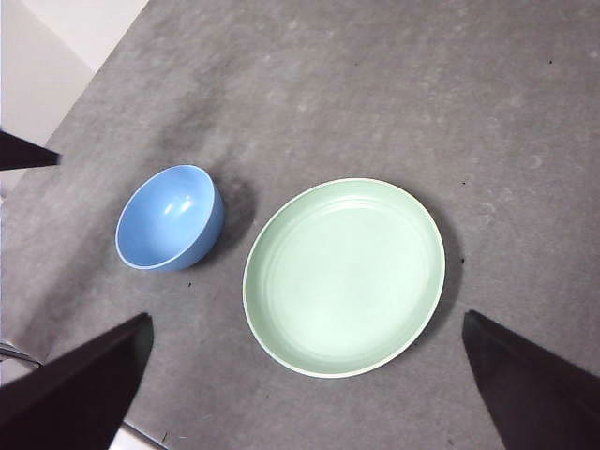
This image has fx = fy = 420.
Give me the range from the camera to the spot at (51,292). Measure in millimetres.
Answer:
577 mm.
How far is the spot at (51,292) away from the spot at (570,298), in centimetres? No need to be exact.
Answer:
61 cm.
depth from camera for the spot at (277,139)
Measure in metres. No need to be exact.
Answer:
0.54 m.
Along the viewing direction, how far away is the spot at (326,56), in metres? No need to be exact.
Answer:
0.58 m.
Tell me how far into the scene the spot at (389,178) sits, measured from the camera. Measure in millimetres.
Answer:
451 mm.
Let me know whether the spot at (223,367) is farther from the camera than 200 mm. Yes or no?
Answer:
Yes.
